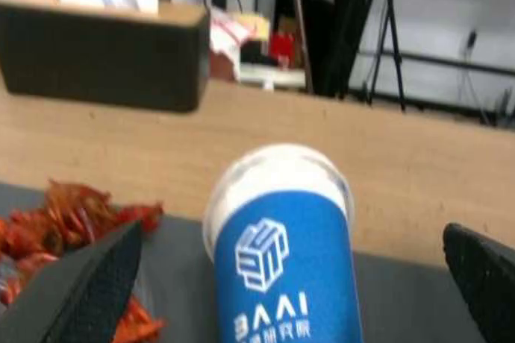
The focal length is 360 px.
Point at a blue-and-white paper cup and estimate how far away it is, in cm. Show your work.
Pixel: (280, 211)
Edges: (219, 313), (357, 300)
Size in pixels = sqrt((357 - 219)**2 + (313 - 300)**2) = 139 px
True size ~ 6.8 cm
Distance from the camera = focal length * true size / size in pixels = 360 * 6.8 / 139 = 17.6 cm
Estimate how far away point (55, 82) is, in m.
0.41
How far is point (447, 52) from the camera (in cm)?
233.1
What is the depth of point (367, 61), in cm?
227.0
